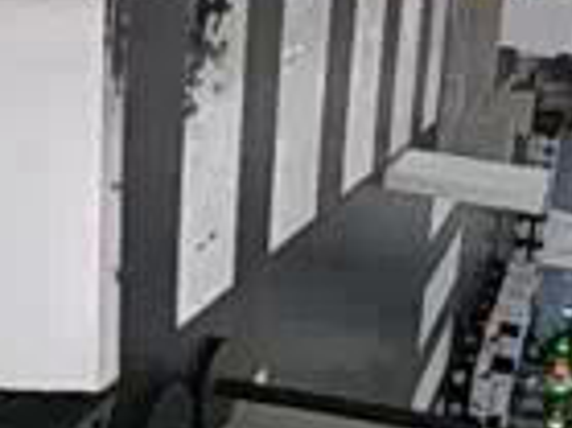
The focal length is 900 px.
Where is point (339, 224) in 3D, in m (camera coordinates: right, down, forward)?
(0.269, 0.046, 4.230)

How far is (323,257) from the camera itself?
4.063 meters

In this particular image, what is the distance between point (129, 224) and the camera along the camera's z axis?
231.7cm

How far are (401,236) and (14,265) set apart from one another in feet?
17.377

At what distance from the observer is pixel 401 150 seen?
5361 millimetres

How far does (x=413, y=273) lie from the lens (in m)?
6.468

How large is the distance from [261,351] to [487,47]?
471.7cm

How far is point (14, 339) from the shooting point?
0.581m

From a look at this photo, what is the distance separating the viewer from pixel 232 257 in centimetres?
301.1

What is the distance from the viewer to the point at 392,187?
5.126 m

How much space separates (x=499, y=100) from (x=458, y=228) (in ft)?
4.219

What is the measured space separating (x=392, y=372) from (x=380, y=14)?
9.226 feet

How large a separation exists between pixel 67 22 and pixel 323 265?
11.595 ft

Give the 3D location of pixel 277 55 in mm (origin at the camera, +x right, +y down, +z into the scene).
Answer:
(-16, -552, 3122)

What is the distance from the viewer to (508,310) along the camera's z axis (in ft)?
36.383

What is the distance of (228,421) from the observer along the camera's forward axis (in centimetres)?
317.3

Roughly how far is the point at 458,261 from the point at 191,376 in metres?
6.325

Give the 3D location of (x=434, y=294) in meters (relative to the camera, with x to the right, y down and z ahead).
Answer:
(1.275, 0.678, 7.499)
